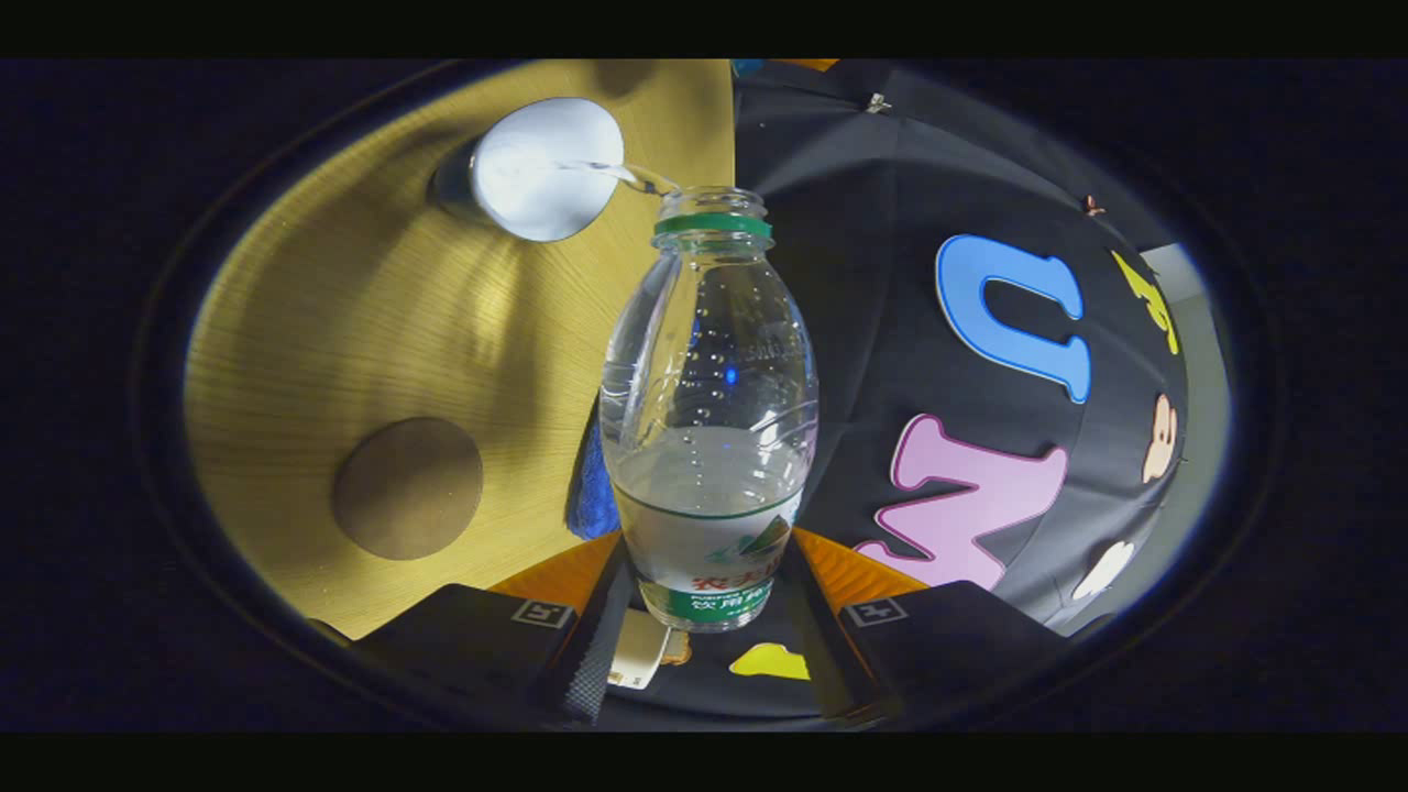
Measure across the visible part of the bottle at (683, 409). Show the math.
Physical size ≈ 6.2 cm
Endpoints: (598, 409), (817, 409)
Size in the image = 817 − 598 = 219 px
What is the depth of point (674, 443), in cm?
9.2
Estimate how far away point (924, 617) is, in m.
0.066
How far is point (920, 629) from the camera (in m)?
0.062
